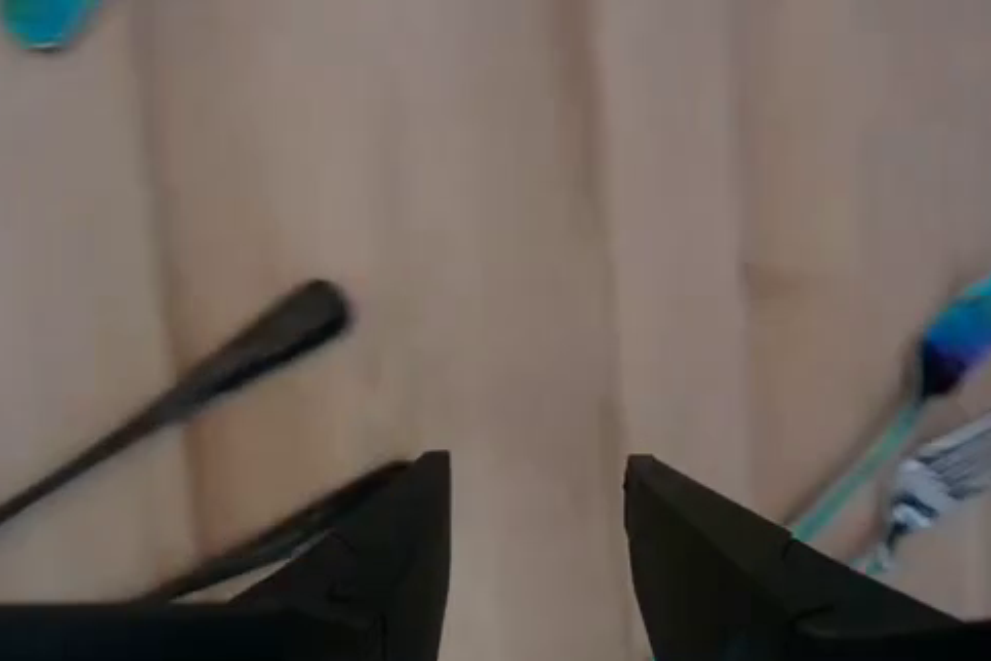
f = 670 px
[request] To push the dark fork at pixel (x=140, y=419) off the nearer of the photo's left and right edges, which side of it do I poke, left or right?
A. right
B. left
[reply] A
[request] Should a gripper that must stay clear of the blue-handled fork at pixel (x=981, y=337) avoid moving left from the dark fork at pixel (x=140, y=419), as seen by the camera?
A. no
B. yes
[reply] A
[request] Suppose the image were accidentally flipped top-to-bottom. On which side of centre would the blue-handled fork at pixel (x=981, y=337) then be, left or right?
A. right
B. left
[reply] A
